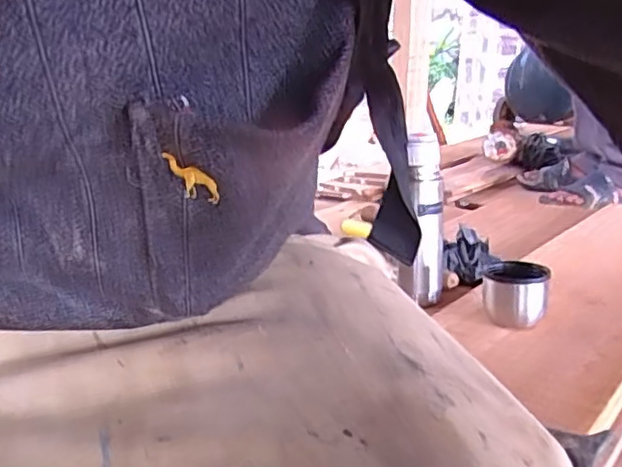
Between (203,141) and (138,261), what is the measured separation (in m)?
0.068

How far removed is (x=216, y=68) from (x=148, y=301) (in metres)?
0.106

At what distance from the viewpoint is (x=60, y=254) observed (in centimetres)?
22.9

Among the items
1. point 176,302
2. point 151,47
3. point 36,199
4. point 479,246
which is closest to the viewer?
point 151,47

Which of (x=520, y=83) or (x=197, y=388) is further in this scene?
(x=520, y=83)

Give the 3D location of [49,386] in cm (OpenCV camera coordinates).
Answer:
(-11.8, 6.9, 27.2)

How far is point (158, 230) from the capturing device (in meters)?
0.220

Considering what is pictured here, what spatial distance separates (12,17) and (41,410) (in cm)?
18.6

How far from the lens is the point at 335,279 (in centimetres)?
31.8

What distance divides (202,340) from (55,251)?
7.1 centimetres

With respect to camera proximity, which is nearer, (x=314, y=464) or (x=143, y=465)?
(x=314, y=464)

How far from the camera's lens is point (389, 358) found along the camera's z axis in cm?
25.6

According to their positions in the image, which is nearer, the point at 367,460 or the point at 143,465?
the point at 367,460

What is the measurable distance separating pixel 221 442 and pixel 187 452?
14mm

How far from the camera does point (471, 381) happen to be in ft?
0.878

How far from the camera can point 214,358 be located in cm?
25.4

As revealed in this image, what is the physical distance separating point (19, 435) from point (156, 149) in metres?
0.163

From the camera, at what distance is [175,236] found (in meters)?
0.222

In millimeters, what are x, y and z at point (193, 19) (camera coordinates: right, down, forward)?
(-33, -61, 172)

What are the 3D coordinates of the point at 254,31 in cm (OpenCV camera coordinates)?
(-1.7, -6.1, 18.2)

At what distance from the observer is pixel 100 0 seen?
0.166 m

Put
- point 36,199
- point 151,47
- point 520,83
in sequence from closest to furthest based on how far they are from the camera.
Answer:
point 151,47, point 36,199, point 520,83

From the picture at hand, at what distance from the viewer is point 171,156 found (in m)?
0.196
